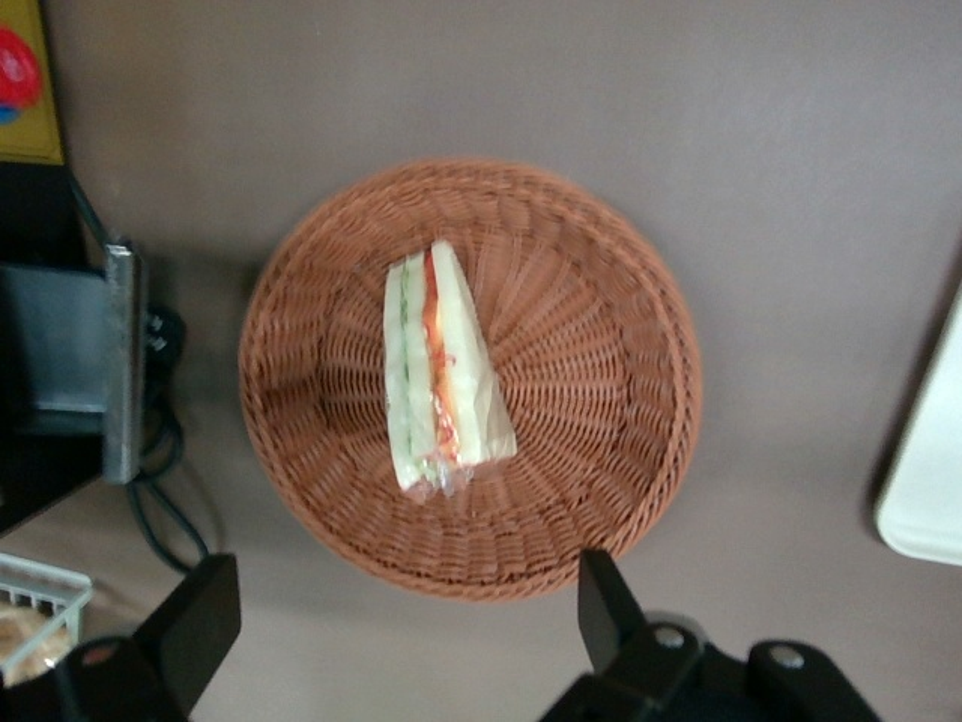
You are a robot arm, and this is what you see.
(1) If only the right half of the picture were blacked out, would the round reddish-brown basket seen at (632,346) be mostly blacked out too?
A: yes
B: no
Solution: A
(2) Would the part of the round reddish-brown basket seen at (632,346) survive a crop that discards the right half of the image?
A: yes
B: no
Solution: B
